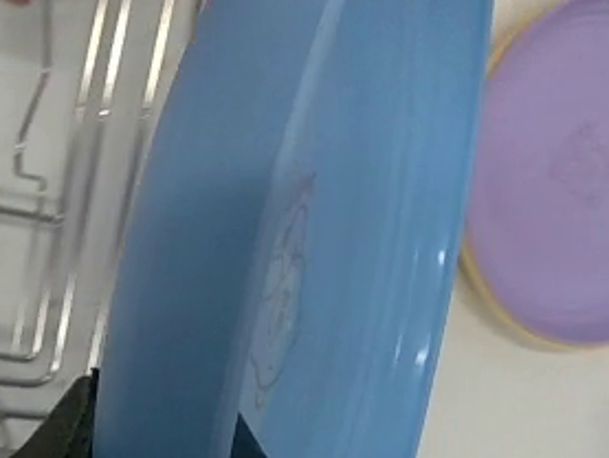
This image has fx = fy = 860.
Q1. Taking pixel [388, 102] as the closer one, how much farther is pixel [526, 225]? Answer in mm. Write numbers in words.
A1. two hundred seventy-three millimetres

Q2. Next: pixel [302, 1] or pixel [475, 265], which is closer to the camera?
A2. pixel [302, 1]

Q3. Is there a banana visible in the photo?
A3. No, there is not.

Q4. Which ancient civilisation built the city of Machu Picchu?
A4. Machu Picchu was built by the Inca civilisation.

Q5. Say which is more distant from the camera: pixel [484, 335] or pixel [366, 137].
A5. pixel [484, 335]

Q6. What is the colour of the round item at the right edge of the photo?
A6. Purple, with a yellowish rim.

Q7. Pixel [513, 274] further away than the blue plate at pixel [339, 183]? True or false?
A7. true

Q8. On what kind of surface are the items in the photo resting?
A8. They appear to be resting on a plain, pale surface.

